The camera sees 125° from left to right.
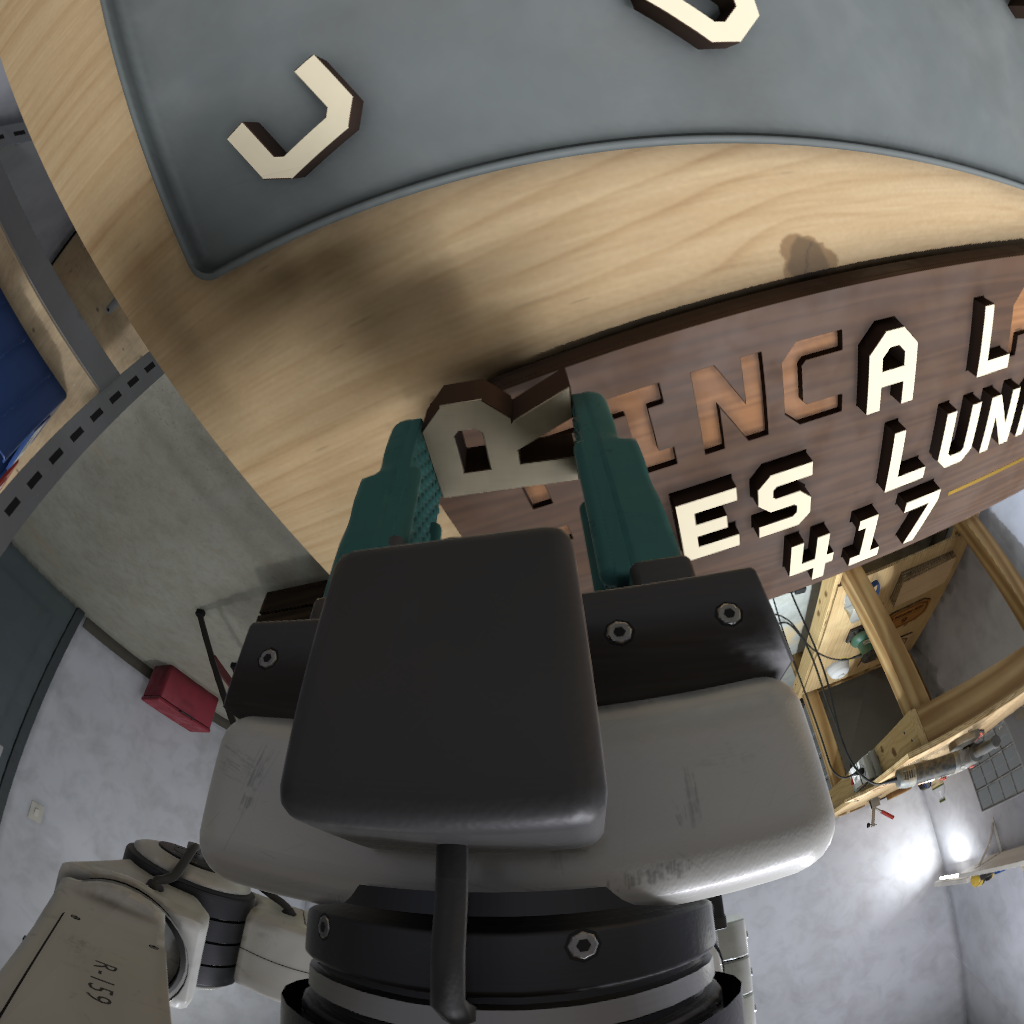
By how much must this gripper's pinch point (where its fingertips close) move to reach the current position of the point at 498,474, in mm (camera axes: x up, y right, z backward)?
(-12, -1, 0)

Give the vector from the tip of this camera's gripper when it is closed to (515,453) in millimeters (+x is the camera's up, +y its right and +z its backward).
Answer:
(-5, 4, 6)

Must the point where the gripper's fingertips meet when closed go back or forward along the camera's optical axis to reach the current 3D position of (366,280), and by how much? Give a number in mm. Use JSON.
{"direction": "forward", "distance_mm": 28}

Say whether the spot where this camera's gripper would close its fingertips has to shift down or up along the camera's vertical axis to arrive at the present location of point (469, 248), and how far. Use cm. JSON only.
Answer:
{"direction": "up", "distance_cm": 8.8}

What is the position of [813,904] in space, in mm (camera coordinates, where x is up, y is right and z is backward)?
(-2107, 1619, -1501)

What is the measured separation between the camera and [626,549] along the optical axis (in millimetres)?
94

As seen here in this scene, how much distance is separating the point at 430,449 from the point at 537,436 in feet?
0.11

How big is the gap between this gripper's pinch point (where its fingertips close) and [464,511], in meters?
0.10

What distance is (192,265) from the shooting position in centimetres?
15.6

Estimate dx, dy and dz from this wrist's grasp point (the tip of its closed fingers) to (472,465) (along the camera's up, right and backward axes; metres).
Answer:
(-0.009, -0.010, -0.001)

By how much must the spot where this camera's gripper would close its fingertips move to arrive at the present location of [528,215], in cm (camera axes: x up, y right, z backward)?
(9.9, 1.0, -1.1)

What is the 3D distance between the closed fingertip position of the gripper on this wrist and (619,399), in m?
0.08

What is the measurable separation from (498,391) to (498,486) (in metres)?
0.03

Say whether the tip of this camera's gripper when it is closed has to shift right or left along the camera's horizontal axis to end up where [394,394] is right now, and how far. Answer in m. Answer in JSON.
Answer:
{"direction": "left", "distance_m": 0.056}

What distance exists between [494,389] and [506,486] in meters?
0.03

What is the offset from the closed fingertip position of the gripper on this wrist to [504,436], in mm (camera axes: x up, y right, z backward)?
(0, 1, 10)

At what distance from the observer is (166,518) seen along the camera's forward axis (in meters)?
1.34

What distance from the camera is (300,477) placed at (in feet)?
0.84

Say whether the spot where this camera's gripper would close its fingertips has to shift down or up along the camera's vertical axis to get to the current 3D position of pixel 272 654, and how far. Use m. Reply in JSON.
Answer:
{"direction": "down", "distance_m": 0.050}

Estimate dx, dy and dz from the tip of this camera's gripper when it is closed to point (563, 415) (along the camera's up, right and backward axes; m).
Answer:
(0.005, 0.019, 0.015)
